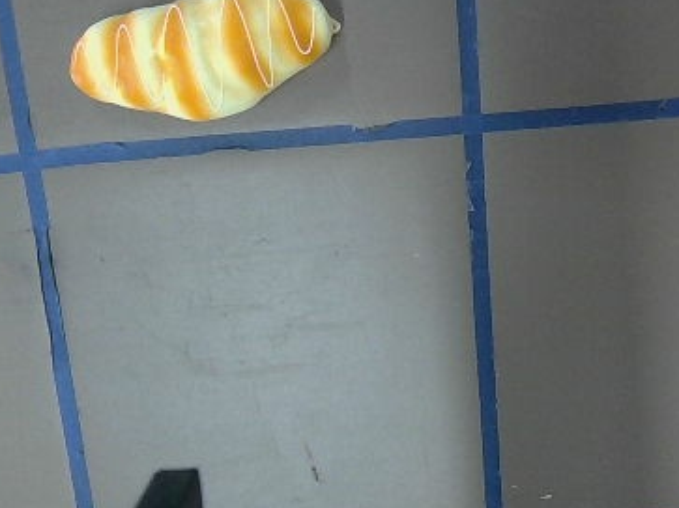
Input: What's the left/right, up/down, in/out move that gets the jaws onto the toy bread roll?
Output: Left: 11.8cm, up: 8.6cm, forward: 28.7cm.
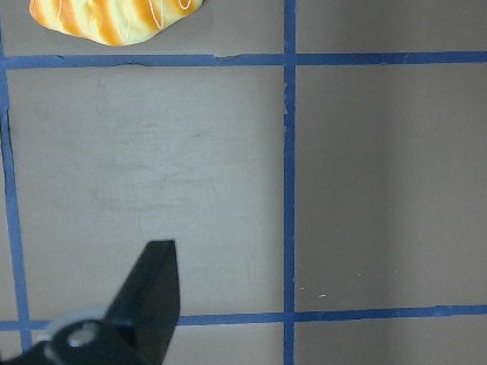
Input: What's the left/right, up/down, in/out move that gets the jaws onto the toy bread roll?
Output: Left: 15.2cm, up: 7.1cm, forward: 26.8cm.
